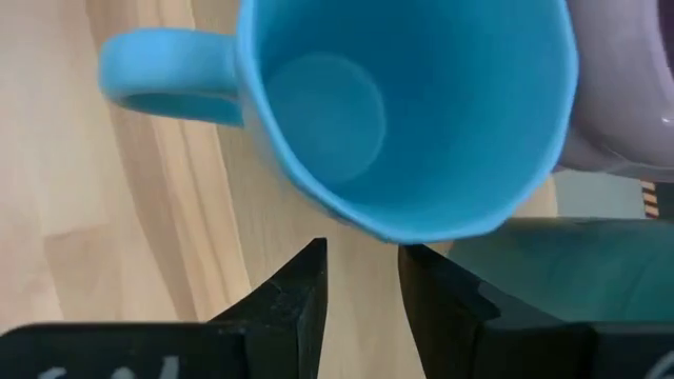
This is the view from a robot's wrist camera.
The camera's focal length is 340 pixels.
Q: Depth reading at the point at (35, 199)?
[a] 0.387 meters
[b] 0.255 meters
A: [b]
Q: The point at (311, 321) or the point at (210, 177), which one's closer?
[a] the point at (311, 321)
[b] the point at (210, 177)
A: [a]
Q: How much distance separates the camera from the point at (654, 94)?
[a] 0.301 meters
[b] 0.087 meters
[c] 0.047 meters
[d] 0.162 meters
A: [b]
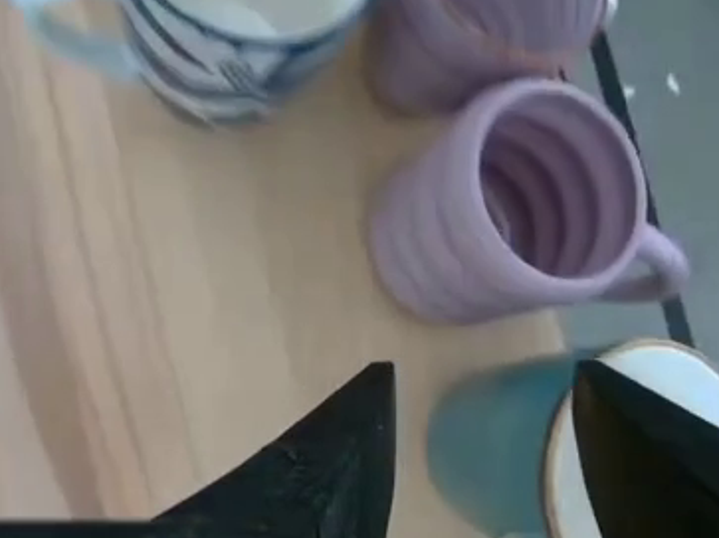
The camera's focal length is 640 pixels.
Q: Depth reading at the point at (480, 400)?
[a] 0.144 meters
[b] 0.270 meters
[c] 0.506 meters
A: [b]
Q: The point at (4, 424) or the point at (630, 182), which one's closer?
[a] the point at (4, 424)
[b] the point at (630, 182)
A: [b]
Q: How much distance separates the camera from the point at (280, 378)?
[a] 0.296 meters
[b] 0.546 meters
[c] 0.160 meters
[d] 0.087 meters
A: [a]
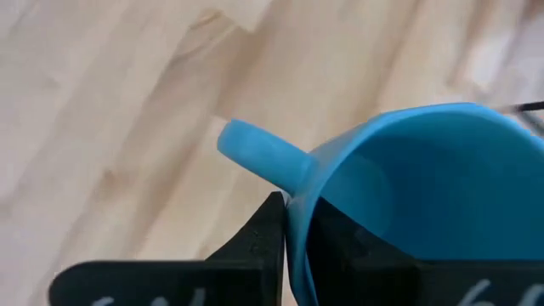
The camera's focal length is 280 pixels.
Q: Depth reading at the point at (339, 47)?
[a] 0.421 meters
[b] 0.168 meters
[c] 0.266 meters
A: [c]
Q: The point at (433, 144) or the point at (226, 44), which one's closer?
[a] the point at (226, 44)
[b] the point at (433, 144)
A: [b]
Q: How much distance separates the camera from the point at (18, 34)?
[a] 0.188 meters
[b] 0.093 meters
A: [a]
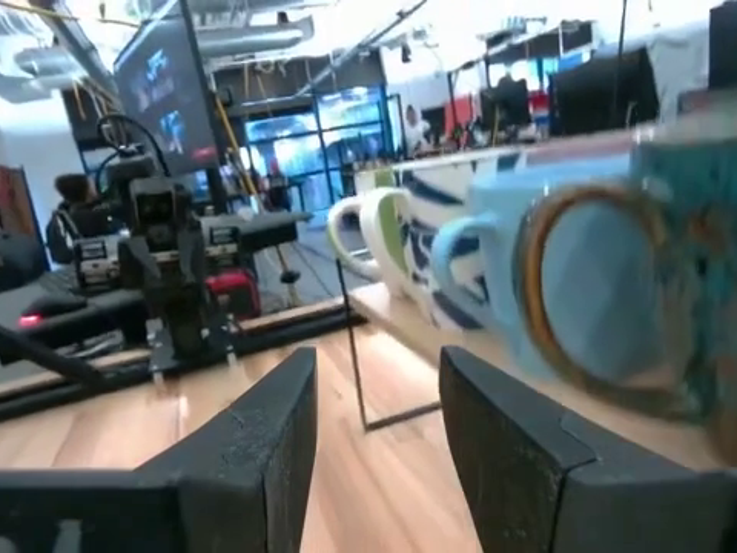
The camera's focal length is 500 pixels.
Q: Depth reading at the point at (469, 480)?
[a] 0.034 meters
[b] 0.090 meters
[c] 0.055 meters
[d] 0.148 meters
A: [b]
Q: The point at (386, 248) or the point at (332, 183), which one's closer?
[a] the point at (332, 183)
[b] the point at (386, 248)
A: [b]
Q: How much distance separates the camera from the point at (527, 501)?
[a] 0.129 meters
[b] 0.070 meters
A: [b]
